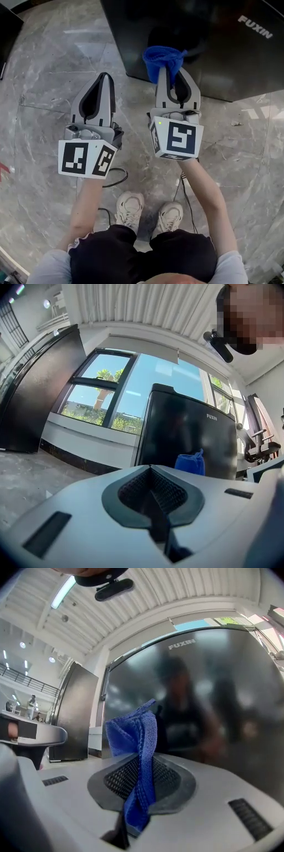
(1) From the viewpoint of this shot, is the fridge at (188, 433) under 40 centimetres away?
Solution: Yes.
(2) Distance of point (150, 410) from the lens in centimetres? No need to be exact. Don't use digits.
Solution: Twenty-two centimetres.
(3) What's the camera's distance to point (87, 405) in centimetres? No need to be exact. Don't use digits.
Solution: One hundred thirteen centimetres.
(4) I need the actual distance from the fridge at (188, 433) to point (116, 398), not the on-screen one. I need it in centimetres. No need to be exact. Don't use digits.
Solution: One hundred three centimetres.
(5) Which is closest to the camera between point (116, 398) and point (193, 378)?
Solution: Point (116, 398).
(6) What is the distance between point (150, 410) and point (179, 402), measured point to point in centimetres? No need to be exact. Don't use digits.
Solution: Nine centimetres.
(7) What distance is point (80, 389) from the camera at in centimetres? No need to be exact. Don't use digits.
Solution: One hundred eighteen centimetres.
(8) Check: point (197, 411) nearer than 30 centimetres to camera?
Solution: Yes.
